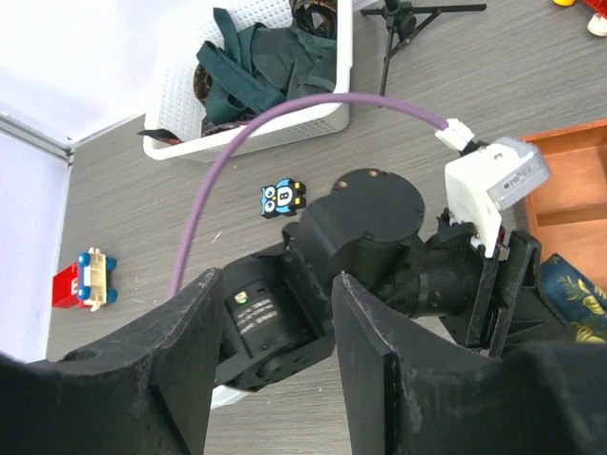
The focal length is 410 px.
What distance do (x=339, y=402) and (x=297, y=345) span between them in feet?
0.945

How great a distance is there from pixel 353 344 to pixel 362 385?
12 mm

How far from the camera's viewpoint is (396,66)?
0.605 meters

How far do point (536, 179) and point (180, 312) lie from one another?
0.809 feet

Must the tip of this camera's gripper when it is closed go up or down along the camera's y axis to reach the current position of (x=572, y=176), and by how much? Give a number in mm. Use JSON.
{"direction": "up", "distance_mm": 75}

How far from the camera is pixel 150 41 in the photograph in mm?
731

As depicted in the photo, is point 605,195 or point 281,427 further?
point 281,427

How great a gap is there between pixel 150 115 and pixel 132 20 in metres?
0.176

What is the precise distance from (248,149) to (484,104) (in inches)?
13.81

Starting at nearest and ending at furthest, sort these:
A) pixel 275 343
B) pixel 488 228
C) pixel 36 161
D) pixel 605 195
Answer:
pixel 275 343 → pixel 488 228 → pixel 605 195 → pixel 36 161

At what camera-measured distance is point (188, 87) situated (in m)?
0.725

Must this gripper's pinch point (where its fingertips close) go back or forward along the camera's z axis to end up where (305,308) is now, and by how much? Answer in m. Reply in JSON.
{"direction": "forward", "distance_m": 0.126}

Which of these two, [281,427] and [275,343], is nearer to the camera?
[275,343]

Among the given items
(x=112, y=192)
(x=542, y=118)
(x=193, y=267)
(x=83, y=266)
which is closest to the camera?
(x=542, y=118)

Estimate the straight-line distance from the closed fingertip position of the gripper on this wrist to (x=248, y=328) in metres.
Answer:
0.119

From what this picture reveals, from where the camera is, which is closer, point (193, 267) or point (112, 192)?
point (193, 267)

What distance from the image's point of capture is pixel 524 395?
38mm

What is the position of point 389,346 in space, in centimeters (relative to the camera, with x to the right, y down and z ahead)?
(1.7, 2.3, 8.1)

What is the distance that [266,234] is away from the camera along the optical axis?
2.044ft

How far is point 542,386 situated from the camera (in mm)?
35

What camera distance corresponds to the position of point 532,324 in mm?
319

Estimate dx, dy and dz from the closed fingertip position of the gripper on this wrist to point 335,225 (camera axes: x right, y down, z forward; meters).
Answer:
(0.027, -0.021, 0.077)

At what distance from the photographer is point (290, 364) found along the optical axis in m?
0.261

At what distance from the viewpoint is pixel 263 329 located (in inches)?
10.07

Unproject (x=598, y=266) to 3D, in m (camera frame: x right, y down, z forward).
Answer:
(0.299, 0.040, 0.425)

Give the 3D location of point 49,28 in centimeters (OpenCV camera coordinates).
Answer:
(-43.8, -34.3, 68.5)

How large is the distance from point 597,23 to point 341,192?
17.81 inches
